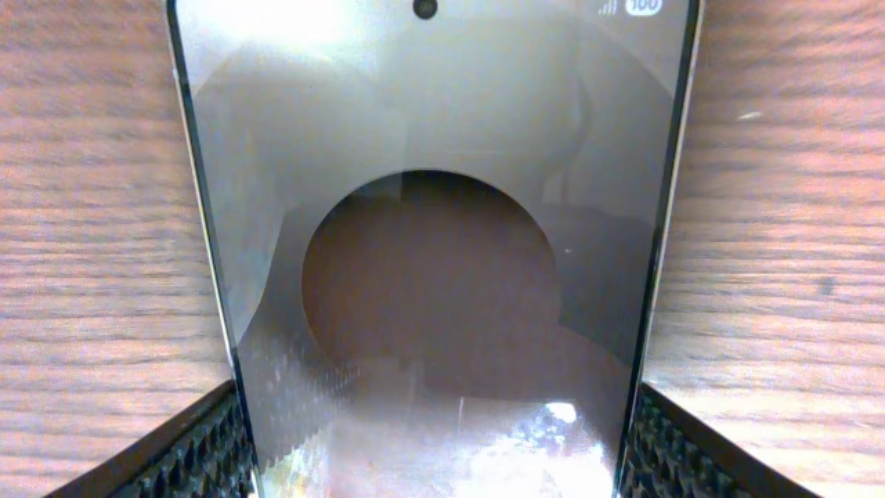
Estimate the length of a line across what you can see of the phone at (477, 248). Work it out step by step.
Actual size: about 8.5 cm
Edge pixels: (208, 248), (663, 248)
Apparent size = 663 - 208 = 455 px
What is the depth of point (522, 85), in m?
0.07
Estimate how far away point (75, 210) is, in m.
0.09
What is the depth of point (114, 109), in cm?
8.2
